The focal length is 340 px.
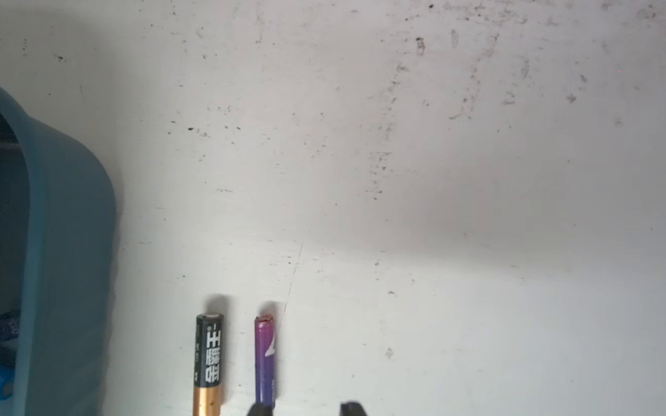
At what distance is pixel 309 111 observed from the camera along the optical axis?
187mm

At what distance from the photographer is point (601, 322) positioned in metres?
0.185

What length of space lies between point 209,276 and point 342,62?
12.8 centimetres

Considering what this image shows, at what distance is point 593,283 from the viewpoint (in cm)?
18.6

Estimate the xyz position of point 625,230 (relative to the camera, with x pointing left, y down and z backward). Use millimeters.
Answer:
(-145, 11, -189)

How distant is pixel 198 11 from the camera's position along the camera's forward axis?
0.619ft

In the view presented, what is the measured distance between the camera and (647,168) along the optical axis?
0.192 metres

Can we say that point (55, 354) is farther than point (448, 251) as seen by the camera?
No

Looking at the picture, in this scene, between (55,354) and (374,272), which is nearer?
(55,354)

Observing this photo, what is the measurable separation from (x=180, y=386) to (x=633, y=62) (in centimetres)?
28.2

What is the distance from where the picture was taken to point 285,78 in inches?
7.38

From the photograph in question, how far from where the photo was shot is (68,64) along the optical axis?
7.21 inches

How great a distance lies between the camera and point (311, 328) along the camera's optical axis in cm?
17.8

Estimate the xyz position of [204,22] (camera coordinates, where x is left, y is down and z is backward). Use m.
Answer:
(0.072, -0.095, -0.188)

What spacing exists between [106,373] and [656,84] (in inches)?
12.58

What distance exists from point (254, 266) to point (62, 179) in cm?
9.2

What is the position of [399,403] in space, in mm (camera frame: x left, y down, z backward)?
(-34, 94, -177)

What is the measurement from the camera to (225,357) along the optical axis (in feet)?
0.573

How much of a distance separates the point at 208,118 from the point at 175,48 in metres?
0.042

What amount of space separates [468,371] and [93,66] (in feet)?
0.831
